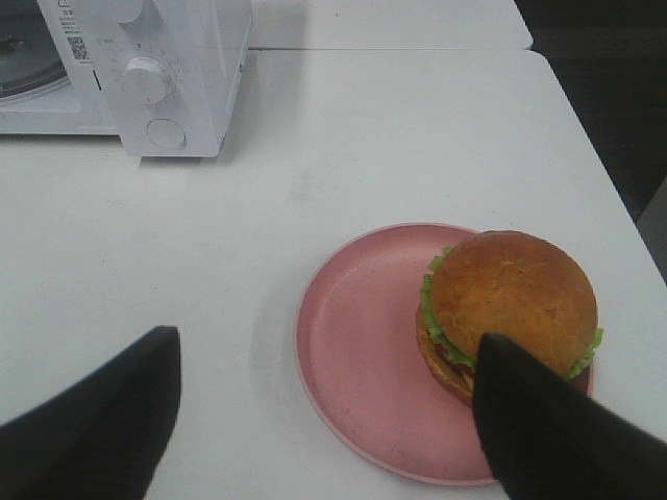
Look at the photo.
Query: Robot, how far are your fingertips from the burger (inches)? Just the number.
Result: 8.3
